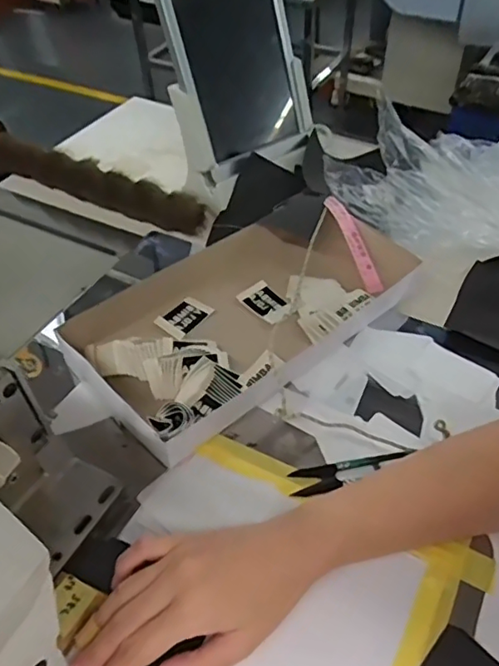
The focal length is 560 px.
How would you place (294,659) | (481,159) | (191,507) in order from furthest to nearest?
(481,159), (191,507), (294,659)

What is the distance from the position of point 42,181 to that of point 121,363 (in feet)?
1.12

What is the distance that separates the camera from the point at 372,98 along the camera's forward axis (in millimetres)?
2639

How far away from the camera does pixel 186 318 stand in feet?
1.77

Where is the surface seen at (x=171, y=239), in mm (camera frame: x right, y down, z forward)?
(-84, -101, 631)

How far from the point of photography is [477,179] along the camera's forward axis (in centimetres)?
58.8

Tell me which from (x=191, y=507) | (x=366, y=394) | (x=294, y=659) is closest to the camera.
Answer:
(x=294, y=659)

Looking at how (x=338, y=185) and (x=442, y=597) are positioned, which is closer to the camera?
(x=442, y=597)

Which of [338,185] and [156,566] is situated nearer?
[156,566]

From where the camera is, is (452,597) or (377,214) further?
(377,214)

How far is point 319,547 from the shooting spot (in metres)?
0.34

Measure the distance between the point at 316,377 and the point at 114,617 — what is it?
0.810 ft

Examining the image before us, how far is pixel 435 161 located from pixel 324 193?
0.12 metres

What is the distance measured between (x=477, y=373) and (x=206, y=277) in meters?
0.27

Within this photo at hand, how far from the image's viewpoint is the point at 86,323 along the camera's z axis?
50.6 cm

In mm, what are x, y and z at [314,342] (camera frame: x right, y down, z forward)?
(60, 10, 509)

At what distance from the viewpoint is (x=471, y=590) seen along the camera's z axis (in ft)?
1.17

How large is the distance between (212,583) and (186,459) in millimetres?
122

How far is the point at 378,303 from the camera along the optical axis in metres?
0.53

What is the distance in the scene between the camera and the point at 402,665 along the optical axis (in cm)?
32.1

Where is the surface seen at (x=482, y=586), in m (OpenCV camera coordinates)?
(0.158, 0.171, 0.358)

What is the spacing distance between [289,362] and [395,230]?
0.662ft

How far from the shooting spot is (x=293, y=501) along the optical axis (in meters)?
0.40
